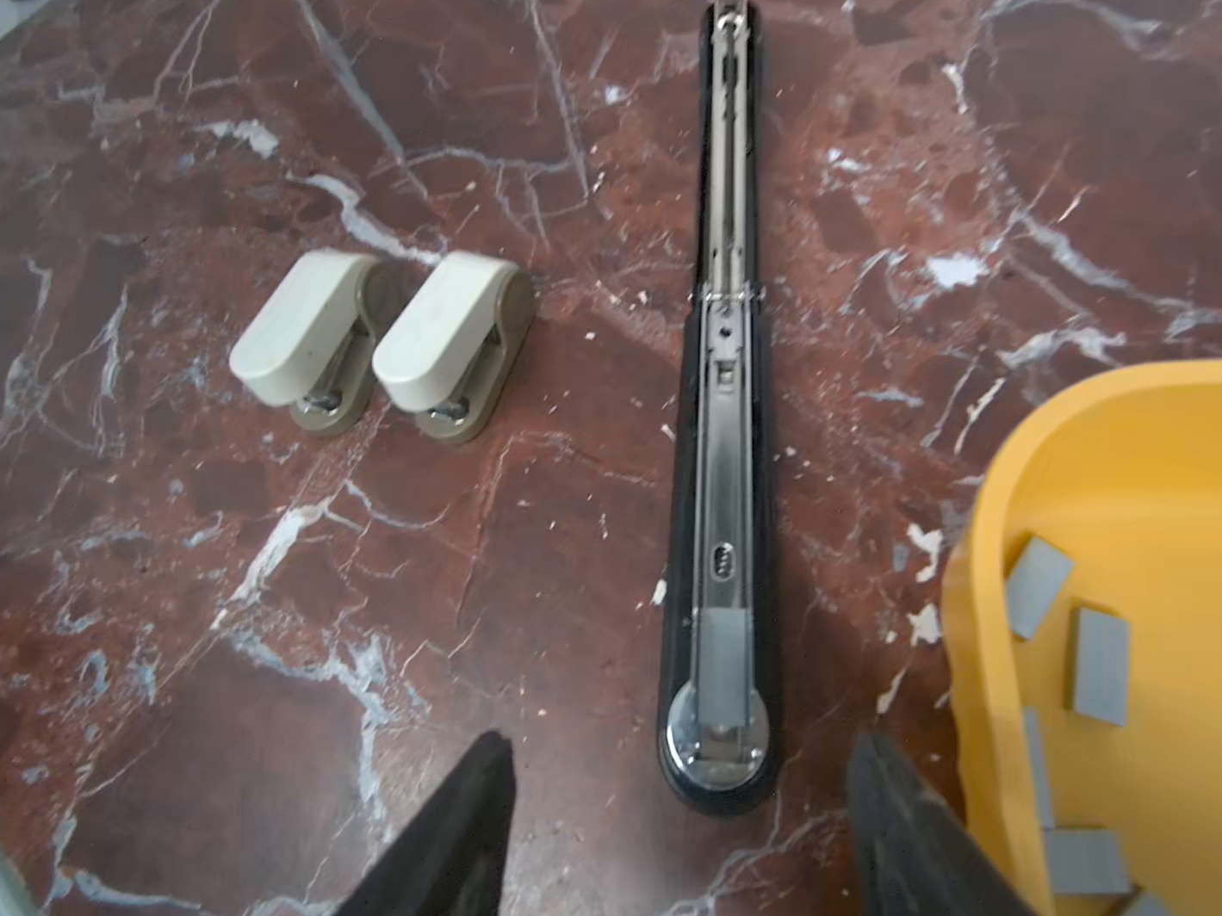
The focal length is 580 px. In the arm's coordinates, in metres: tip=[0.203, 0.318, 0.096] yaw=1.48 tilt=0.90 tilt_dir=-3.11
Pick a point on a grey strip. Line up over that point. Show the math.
Grey strip: pixel (724, 663)
Going straight down, the gripper lands at: (701, 742)
Error right in the picture ~ 0.007 m
Error up in the picture ~ 0.017 m
Picture right, in the arm's axes = (cos(yaw), sin(yaw)) = (cos(1.48), sin(1.48)) = (0.091, 0.996)
Picture up, in the arm's axes = (-sin(yaw), cos(yaw)) = (-0.996, 0.091)
Move = error right * picture right + error up * picture up = 0.007 * (0.091, 0.996) + 0.017 * (-0.996, 0.091) = (-0.016, 0.009) m
Goal = tip + move = (0.203, 0.318) + (-0.016, 0.009) = (0.187, 0.327) m
Distance to move = sqrt((-0.016)**2 + 0.009**2) = 0.018 m
Already lined up (within 0.02 m)? 0.018 < 0.02, so yes
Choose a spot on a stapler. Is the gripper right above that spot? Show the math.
Stapler: pixel (724, 443)
Going straight down, the gripper lands at: (701, 742)
Error right in the picture ~ 0.008 m
Error up in the picture ~ 0.075 m
Picture right, in the arm's axes = (cos(yaw), sin(yaw)) = (cos(1.48), sin(1.48)) = (0.091, 0.996)
Picture up, in the arm's axes = (-sin(yaw), cos(yaw)) = (-0.996, 0.091)
Move = error right * picture right + error up * picture up = 0.008 * (0.091, 0.996) + 0.075 * (-0.996, 0.091) = (-0.074, 0.015) m
Goal = tip + move = (0.203, 0.318) + (-0.074, 0.015) = (0.129, 0.333) m
Distance to move = sqrt((-0.074)**2 + 0.015**2) = 0.076 m
Lined up (within 0.02 m)? 0.076 >= 0.02, so no
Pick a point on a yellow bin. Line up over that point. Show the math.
Yellow bin: pixel (987, 534)
Going straight down, the gripper lands at: (701, 742)
Error right in the picture ~ 0.064 m
Error up in the picture ~ 0.038 m
Picture right, in the arm's axes = (cos(yaw), sin(yaw)) = (cos(1.48), sin(1.48)) = (0.091, 0.996)
Picture up, in the arm's axes = (-sin(yaw), cos(yaw)) = (-0.996, 0.091)
Move = error right * picture right + error up * picture up = 0.064 * (0.091, 0.996) + 0.038 * (-0.996, 0.091) = (-0.032, 0.067) m
Goal = tip + move = (0.203, 0.318) + (-0.032, 0.067) = (0.171, 0.385) m
Distance to move = sqrt((-0.032)**2 + 0.067**2) = 0.074 m
Already lined up (within 0.02 m)? 0.074 >= 0.02, so no
